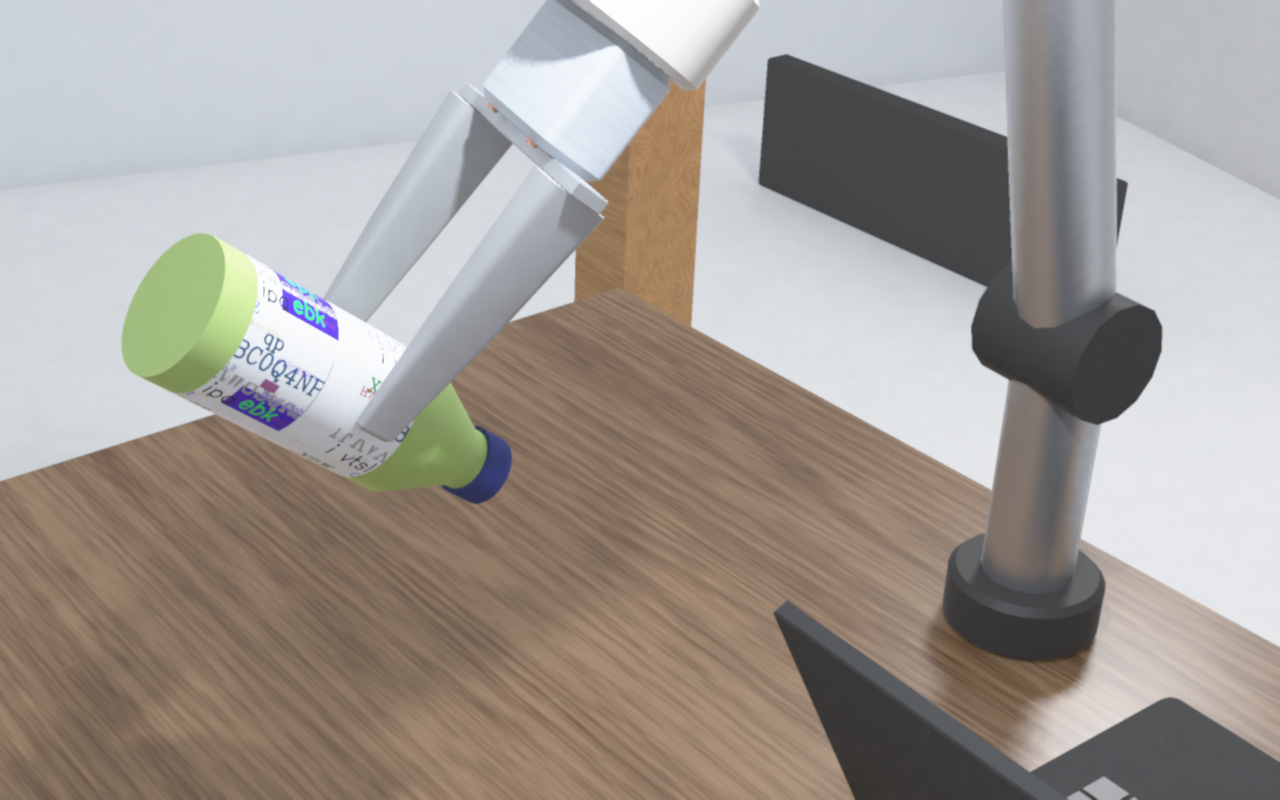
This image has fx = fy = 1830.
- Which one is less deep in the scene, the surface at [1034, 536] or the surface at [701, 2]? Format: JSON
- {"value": "surface at [701, 2]"}
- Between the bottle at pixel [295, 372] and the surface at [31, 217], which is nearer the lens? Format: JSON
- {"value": "bottle at pixel [295, 372]"}
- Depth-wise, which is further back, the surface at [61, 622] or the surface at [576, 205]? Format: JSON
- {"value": "surface at [61, 622]"}
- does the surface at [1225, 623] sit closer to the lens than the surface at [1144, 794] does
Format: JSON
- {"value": false}
